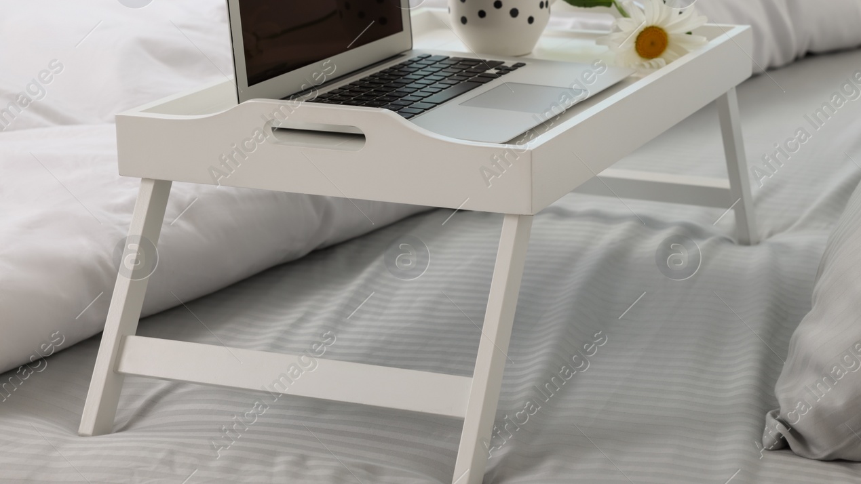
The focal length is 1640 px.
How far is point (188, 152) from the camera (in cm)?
122.4
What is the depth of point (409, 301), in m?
1.44
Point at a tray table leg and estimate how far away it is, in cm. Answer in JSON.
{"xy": [123, 308], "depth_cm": 125.1}
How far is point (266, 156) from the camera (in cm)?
119.9
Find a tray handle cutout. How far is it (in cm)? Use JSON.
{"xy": [320, 137], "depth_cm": 123.0}
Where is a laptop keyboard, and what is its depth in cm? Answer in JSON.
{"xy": [417, 83], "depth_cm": 138.1}
